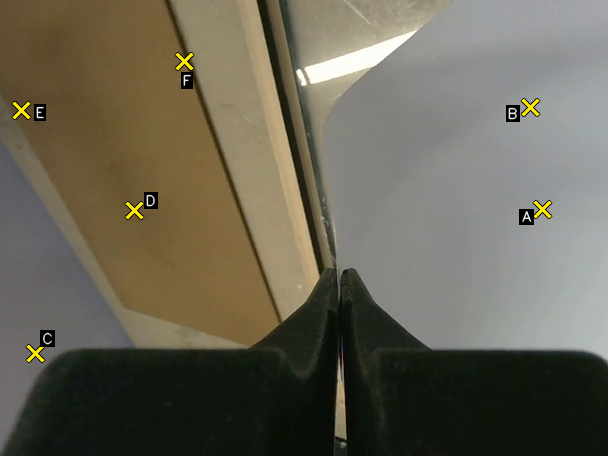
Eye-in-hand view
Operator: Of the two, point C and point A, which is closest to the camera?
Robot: point A
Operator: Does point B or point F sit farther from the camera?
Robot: point F
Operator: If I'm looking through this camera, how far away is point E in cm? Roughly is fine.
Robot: 48 cm
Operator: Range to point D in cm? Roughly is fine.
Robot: 46 cm
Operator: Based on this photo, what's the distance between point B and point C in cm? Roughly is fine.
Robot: 70 cm
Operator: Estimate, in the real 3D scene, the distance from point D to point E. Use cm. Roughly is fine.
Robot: 17 cm
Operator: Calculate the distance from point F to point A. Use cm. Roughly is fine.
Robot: 26 cm
